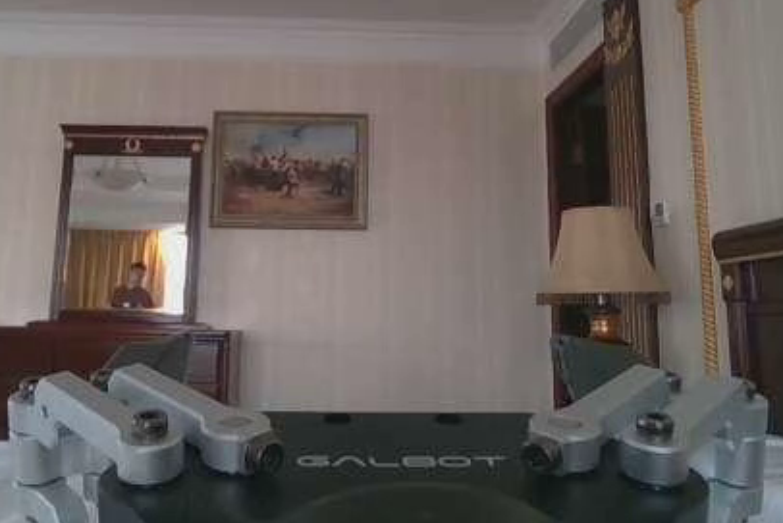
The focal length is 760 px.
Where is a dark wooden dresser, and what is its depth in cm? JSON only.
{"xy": [2, 356], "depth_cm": 322.0}
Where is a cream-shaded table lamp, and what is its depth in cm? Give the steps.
Location: (602, 263)
Edges: (553, 256), (666, 290)
Size in pixels = √((666 - 553)² + (290 - 256)²) = 118 px
Actual size ≈ 36.6 cm
Depth = focal length · actual size / size in pixels = 760 · 36.6 / 118 = 235.7 cm
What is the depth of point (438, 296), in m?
3.790
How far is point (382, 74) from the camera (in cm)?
400.1
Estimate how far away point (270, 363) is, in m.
3.701
